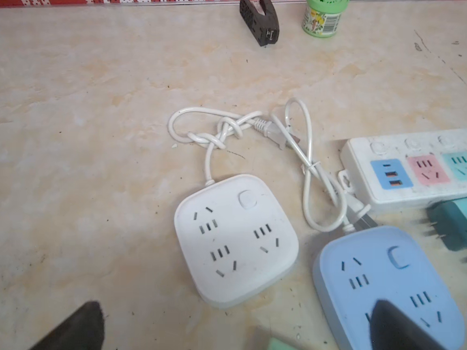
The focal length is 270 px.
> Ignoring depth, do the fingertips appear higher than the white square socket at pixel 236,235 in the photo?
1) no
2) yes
1)
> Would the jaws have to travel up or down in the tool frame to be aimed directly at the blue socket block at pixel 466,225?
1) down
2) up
1)
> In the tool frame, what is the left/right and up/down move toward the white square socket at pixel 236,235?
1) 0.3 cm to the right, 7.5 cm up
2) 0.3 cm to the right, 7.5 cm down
2)
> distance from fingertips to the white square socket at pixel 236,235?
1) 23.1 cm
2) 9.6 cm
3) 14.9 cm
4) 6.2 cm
3)
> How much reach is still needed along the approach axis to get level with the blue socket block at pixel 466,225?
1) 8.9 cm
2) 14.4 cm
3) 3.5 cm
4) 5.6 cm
2)
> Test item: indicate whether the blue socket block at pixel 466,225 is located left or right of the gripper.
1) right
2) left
1)
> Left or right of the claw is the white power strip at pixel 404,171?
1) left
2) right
2)
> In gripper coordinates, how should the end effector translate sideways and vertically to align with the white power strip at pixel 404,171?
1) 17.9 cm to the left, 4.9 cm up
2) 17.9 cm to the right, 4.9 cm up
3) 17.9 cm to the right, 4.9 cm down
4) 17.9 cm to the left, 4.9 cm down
3)
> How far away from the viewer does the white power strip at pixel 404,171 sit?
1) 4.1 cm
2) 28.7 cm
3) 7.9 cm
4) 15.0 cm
2)
